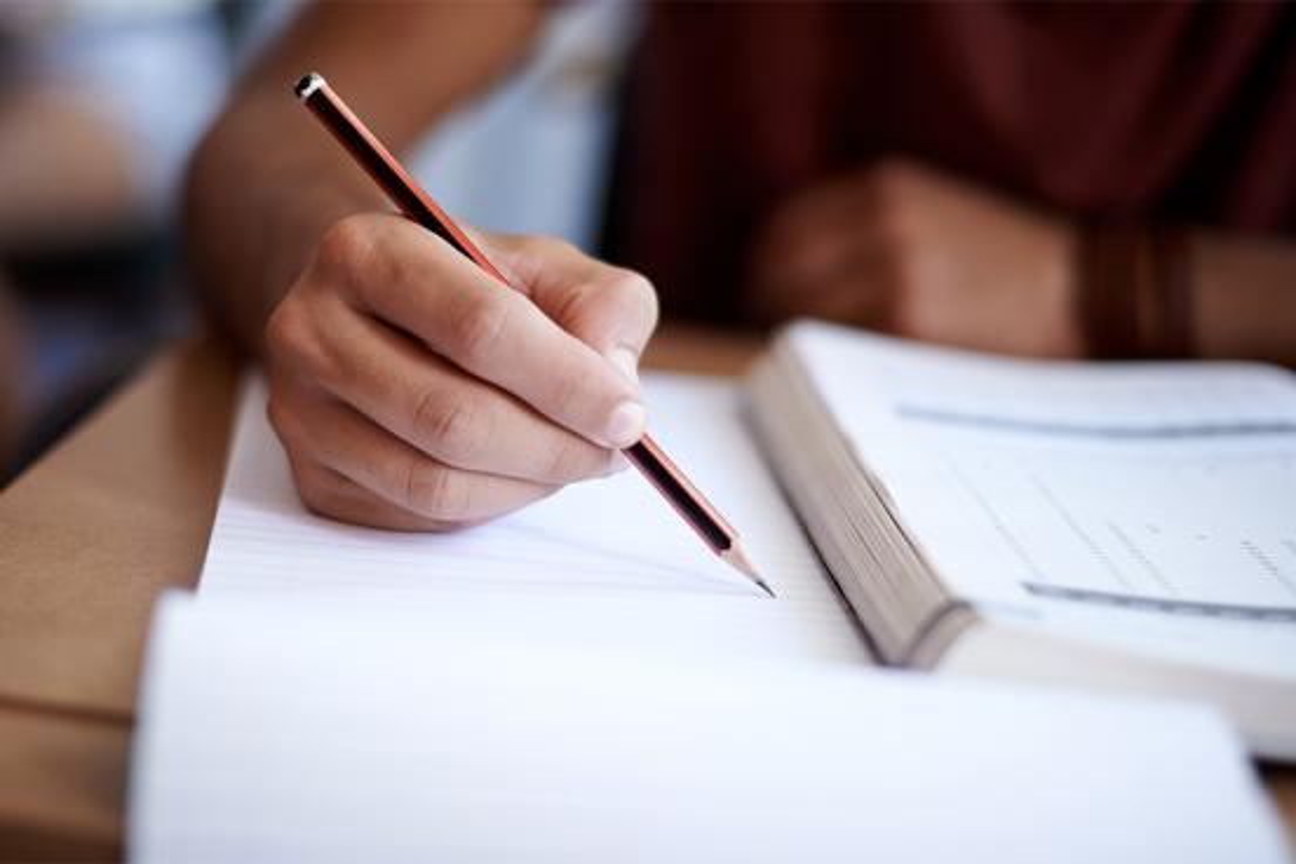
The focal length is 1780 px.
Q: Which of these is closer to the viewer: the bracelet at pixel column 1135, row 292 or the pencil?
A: pencil
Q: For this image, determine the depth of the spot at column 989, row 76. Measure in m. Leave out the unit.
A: 0.733
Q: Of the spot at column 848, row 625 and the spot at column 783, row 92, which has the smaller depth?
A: spot at column 848, row 625
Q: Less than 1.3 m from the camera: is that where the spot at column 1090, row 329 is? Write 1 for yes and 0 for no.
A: 1
